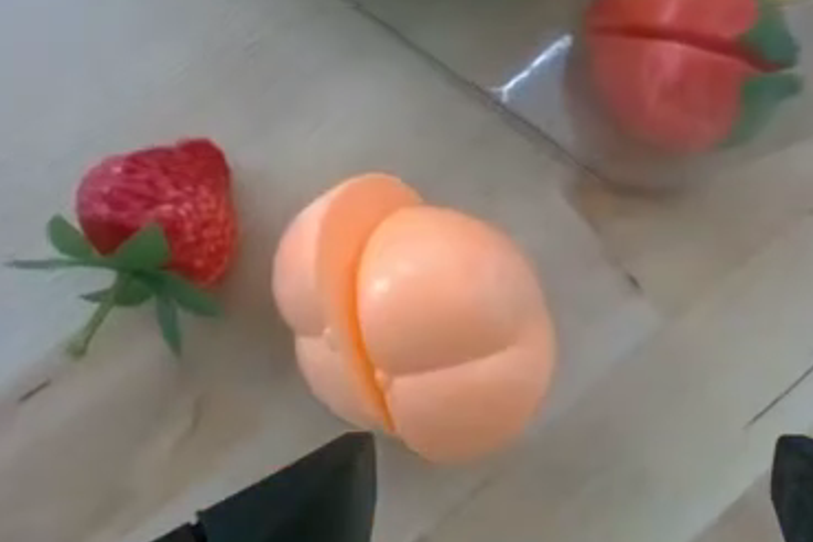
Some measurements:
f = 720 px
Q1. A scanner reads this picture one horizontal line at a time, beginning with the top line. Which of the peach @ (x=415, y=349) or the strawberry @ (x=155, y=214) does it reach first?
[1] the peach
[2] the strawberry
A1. 2

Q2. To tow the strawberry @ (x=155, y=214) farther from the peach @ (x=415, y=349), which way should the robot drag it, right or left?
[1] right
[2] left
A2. 2

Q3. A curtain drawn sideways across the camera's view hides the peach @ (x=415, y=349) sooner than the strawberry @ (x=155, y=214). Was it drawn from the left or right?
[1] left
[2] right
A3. 2

